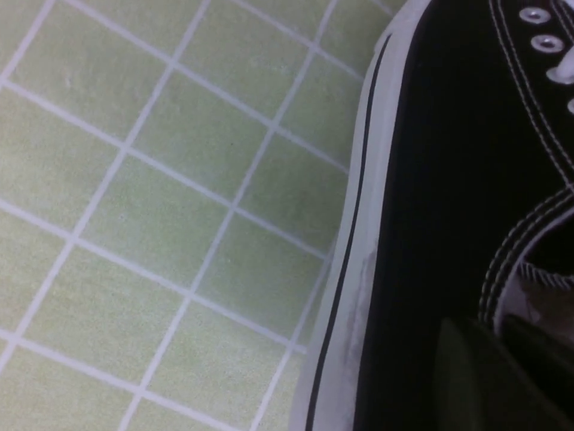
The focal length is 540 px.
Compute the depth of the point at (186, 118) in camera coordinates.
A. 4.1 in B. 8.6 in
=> B
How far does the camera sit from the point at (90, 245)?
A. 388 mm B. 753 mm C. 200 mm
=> C
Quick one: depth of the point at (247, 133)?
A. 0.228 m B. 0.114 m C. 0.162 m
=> A
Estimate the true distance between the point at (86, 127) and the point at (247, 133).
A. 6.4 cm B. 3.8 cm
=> A
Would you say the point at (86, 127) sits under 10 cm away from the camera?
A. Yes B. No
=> B
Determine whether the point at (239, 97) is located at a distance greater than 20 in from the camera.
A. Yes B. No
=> B
